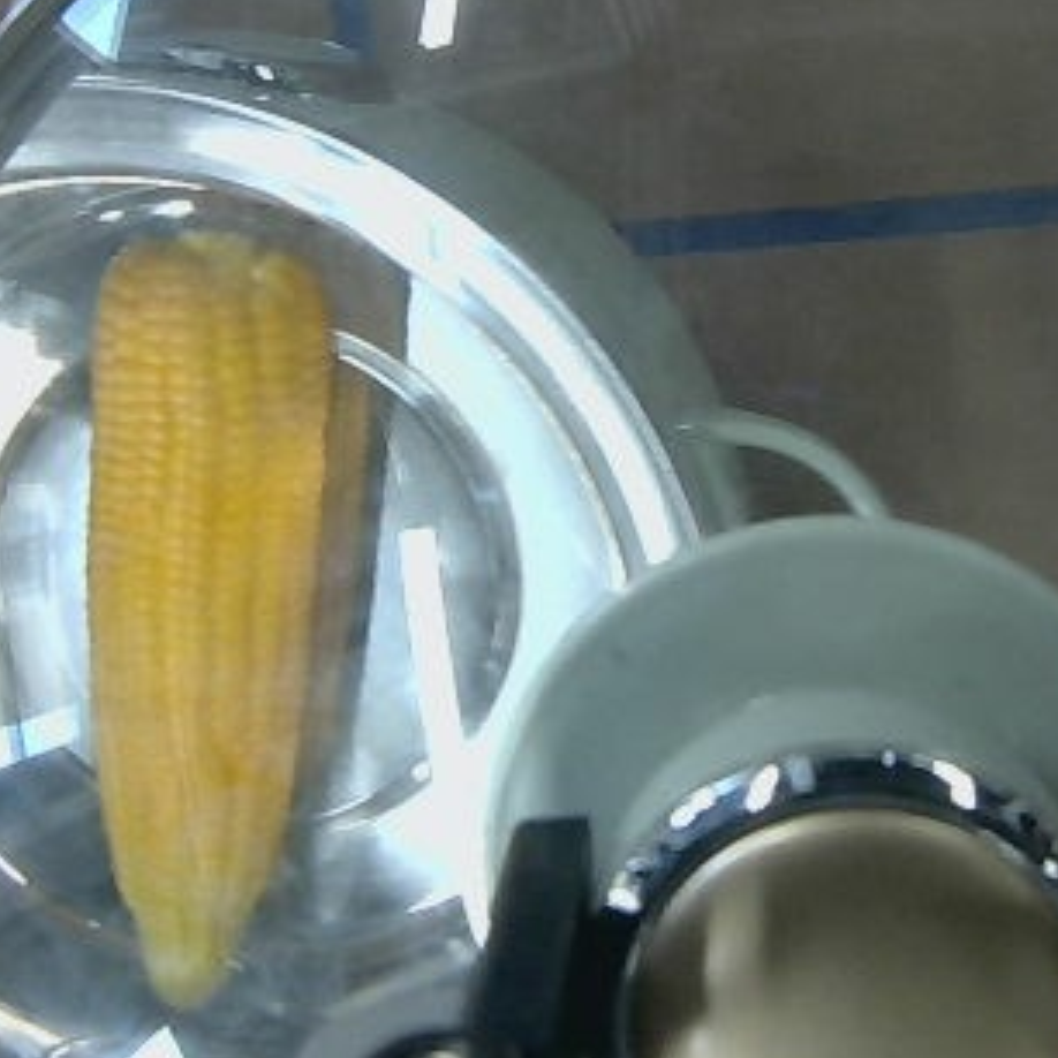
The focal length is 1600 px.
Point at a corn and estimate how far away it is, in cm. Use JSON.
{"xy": [212, 347], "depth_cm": 28.3}
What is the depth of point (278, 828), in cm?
30.9
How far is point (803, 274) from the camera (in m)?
0.426
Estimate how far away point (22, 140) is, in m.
0.188
